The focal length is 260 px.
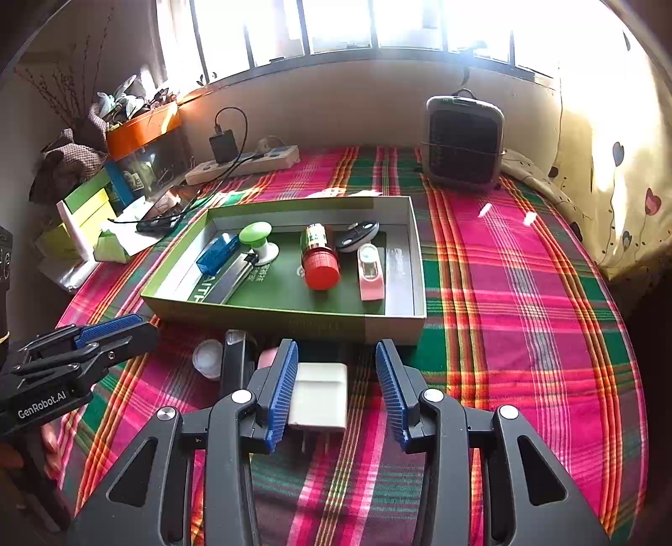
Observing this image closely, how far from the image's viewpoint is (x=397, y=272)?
222 millimetres

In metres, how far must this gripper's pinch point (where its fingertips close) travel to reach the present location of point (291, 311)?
0.05

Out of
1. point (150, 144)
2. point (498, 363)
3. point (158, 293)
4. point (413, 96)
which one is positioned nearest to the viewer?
point (498, 363)

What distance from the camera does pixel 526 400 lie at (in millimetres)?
126

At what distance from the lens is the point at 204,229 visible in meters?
0.28

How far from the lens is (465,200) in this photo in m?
0.30

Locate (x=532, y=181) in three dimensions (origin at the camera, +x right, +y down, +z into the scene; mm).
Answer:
(340, -173, 321)

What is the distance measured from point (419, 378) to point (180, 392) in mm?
177

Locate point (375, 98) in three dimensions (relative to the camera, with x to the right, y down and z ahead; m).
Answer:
(0.083, -0.368, 0.421)

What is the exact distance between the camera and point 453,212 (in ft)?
0.94

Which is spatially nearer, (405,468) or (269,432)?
(269,432)

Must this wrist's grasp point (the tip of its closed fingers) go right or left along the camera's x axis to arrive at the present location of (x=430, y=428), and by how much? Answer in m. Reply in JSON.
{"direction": "right", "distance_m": 0.029}

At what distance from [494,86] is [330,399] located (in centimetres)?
57.3

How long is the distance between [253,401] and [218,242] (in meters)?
0.23

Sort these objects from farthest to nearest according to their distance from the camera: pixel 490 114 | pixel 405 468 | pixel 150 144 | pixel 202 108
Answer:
pixel 202 108
pixel 150 144
pixel 490 114
pixel 405 468

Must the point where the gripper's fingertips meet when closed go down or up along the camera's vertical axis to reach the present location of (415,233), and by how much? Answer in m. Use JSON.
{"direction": "up", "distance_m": 0.077}

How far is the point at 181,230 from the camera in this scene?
1.110 ft

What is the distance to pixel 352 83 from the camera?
1.339 feet

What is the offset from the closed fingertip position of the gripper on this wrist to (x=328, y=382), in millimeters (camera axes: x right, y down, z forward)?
(-5, 22, 13)

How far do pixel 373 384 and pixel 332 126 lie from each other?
0.52 m

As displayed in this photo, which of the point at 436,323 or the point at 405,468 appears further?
the point at 436,323

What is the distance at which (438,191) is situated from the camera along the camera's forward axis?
1.044 feet

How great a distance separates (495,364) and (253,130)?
2.105ft

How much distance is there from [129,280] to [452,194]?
462mm

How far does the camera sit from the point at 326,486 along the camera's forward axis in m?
0.11

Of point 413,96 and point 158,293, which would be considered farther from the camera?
point 413,96

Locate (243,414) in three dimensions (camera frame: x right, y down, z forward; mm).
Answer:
(-28, 42, 70)
